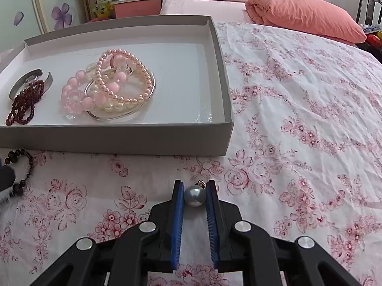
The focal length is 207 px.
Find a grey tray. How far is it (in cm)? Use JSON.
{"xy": [94, 136], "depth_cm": 12.3}
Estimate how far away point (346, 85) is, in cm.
22.0
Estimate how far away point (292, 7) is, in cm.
84.9
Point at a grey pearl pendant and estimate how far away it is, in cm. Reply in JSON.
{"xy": [193, 196], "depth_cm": 11.6}
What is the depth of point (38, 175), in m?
0.127
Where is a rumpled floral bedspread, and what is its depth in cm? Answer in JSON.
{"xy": [328, 120], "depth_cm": 17.4}
